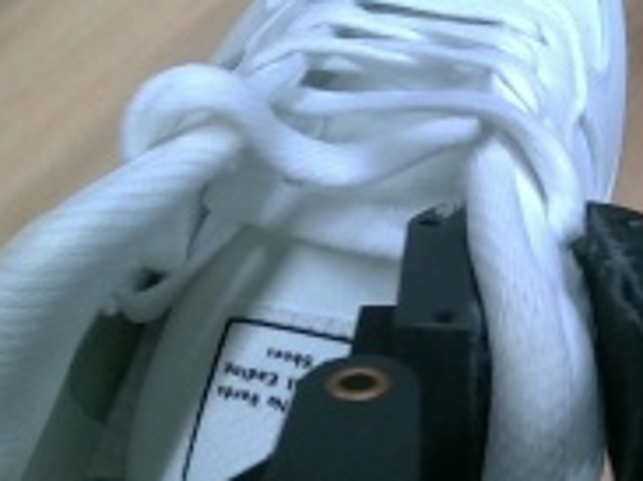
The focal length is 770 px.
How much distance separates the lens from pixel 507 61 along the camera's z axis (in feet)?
0.421

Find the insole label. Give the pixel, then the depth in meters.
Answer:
(254, 394), 0.113 meters

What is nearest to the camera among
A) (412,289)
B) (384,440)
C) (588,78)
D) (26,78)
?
(384,440)

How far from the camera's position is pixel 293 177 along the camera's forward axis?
0.383 ft

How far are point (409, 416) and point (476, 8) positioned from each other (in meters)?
0.099

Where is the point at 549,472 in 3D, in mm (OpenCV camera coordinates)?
(24, 24, 77)

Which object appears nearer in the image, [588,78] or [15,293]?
[15,293]

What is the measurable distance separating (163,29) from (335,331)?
154mm

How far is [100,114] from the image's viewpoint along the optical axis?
0.222 m

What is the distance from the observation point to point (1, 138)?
214 millimetres

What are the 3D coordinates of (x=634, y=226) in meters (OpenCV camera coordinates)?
(0.042, -0.002, 0.097)

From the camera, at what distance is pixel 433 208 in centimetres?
11.4

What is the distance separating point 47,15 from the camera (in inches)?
9.30

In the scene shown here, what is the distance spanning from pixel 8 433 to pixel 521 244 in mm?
66

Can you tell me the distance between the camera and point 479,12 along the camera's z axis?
14.3cm

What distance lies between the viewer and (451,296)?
8.5cm

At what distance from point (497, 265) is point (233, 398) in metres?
0.046

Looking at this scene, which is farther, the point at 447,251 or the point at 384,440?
the point at 447,251
